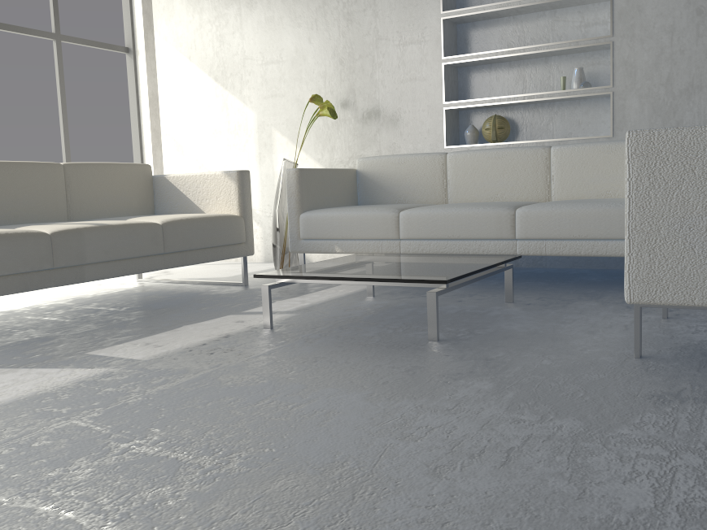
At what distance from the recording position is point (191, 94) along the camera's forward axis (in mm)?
5064

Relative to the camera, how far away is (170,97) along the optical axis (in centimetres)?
517

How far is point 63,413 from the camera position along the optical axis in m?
1.63

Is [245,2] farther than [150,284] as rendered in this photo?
Yes

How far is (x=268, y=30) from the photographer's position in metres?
4.69

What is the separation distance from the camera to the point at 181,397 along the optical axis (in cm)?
171

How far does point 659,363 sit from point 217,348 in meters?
1.27

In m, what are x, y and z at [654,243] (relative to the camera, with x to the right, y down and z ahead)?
(0.75, -0.05, 1.78)

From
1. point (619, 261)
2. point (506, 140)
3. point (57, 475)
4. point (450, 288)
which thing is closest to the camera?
point (57, 475)

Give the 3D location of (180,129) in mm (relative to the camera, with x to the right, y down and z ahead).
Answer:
(-1233, -964, 5155)

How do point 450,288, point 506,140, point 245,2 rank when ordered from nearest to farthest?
point 450,288 < point 506,140 < point 245,2

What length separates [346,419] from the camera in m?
1.50

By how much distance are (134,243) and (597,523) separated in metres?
2.42

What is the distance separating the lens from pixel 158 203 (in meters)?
3.94

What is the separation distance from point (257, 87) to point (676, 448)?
4.01m

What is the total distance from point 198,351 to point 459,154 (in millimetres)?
2156

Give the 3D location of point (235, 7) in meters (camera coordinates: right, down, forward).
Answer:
(-0.78, -1.71, 4.79)

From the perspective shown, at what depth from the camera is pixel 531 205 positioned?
10.3 ft

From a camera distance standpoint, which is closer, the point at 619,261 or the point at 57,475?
the point at 57,475

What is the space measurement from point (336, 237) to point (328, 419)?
2160mm

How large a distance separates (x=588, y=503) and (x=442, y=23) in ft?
11.5

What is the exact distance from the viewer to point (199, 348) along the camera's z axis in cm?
225
